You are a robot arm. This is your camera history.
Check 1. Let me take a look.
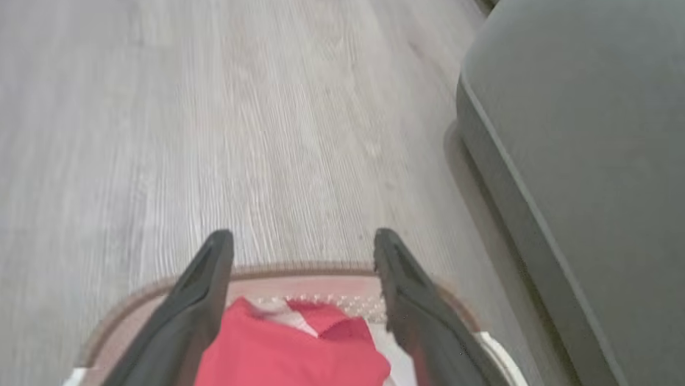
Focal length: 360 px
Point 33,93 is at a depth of 46.1cm.
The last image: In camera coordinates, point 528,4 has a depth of 41.4cm.
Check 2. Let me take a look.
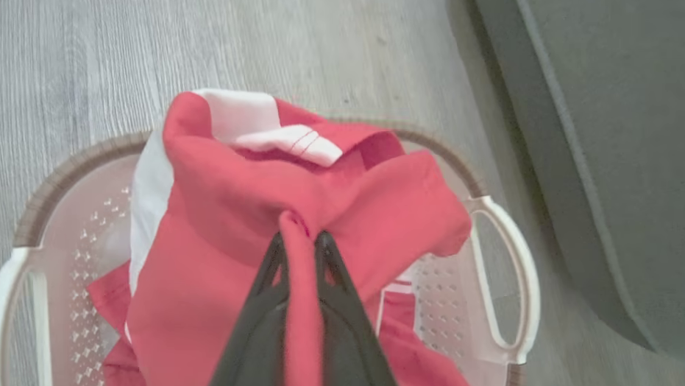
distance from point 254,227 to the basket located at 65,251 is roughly 16.4cm
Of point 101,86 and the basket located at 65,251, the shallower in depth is the basket located at 65,251.
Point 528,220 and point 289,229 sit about 45.1cm from each other.
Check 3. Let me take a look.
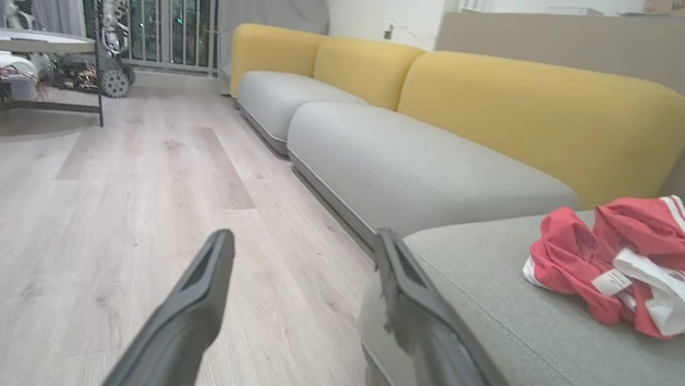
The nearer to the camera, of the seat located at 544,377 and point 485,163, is the seat located at 544,377.
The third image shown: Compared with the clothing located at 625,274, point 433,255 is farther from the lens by 14.5cm.
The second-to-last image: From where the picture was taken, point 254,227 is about 11.1cm away.
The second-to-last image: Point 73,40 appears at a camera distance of 33.7cm.
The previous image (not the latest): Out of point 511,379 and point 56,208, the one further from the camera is point 511,379.
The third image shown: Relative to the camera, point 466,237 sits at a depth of 64.8cm.
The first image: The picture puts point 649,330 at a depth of 31.6cm.
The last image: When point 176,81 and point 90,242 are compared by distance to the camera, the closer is point 90,242.
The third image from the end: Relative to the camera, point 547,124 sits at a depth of 39.6cm.
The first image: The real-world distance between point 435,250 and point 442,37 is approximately 49.5cm.
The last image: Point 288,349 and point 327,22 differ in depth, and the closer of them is point 288,349.
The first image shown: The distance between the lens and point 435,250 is 49.9cm.
